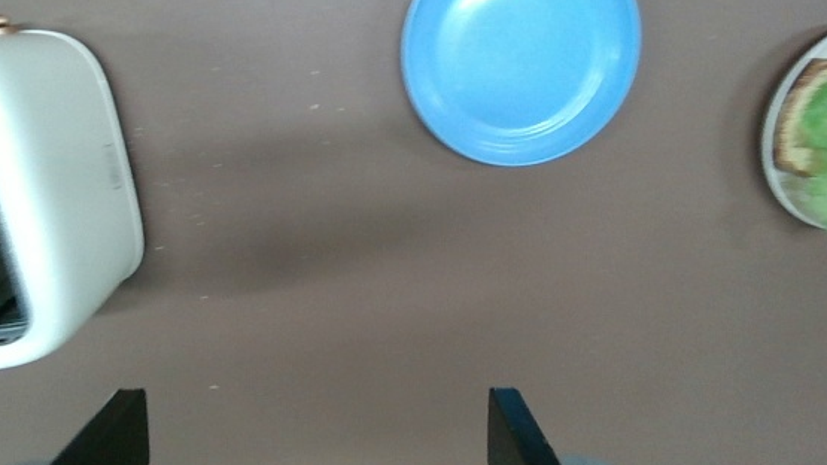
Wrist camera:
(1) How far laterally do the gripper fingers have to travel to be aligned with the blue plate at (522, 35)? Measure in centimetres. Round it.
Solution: The horizontal offset in the image from the tool tip to the blue plate at (522, 35) is 15 cm right.
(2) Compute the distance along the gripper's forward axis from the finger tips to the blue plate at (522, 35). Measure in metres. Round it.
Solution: The blue plate at (522, 35) lies ahead of the gripper tips, along the gripper axis, by 0.34 m.
